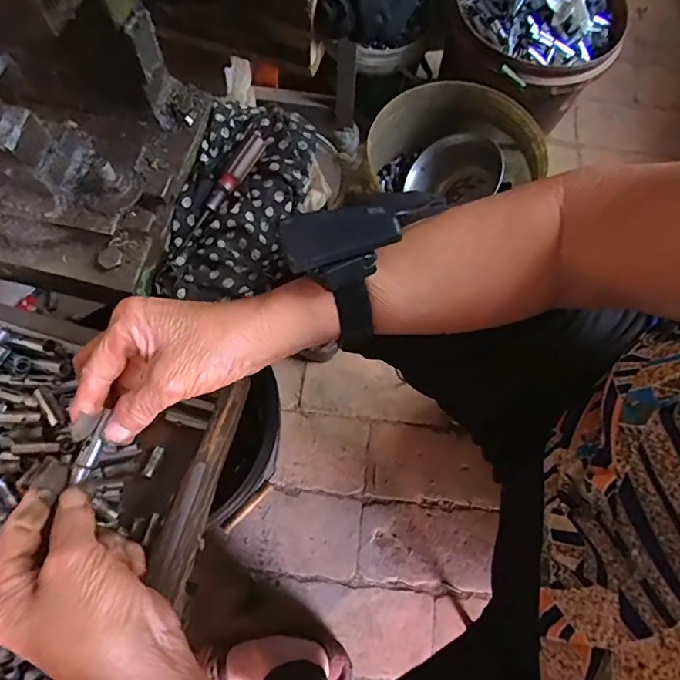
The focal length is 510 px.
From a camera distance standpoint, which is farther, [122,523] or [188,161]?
[188,161]

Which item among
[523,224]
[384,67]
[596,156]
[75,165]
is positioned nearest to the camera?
[523,224]

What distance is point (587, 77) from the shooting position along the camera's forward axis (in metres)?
0.760

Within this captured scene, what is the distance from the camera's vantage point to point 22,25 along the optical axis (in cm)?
27.4

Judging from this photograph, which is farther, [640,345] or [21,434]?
[21,434]

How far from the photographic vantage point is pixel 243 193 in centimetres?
47.5

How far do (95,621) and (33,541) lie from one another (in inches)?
2.75

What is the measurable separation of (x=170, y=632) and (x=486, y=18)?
0.848 m

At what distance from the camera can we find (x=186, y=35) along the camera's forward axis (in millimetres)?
545

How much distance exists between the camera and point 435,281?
0.320 metres

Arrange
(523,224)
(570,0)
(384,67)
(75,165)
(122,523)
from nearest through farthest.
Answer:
(523,224)
(122,523)
(75,165)
(570,0)
(384,67)

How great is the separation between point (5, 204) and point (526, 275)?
411 millimetres

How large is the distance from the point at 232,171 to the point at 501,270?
277 mm

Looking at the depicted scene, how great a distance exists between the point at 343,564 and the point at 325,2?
69.5 centimetres

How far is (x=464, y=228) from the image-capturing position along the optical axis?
323mm

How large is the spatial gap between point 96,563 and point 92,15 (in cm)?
38.1

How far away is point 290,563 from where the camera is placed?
0.735 m

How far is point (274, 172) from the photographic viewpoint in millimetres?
474

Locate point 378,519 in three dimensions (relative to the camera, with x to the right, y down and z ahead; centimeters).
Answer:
(5.7, 27.0, 76.2)

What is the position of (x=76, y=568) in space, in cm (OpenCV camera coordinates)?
(-12.8, 11.1, 24.6)

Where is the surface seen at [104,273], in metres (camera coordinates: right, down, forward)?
(-0.197, -0.056, 0.424)

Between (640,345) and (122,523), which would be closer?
(640,345)

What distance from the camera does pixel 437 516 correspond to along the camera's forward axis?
2.507ft
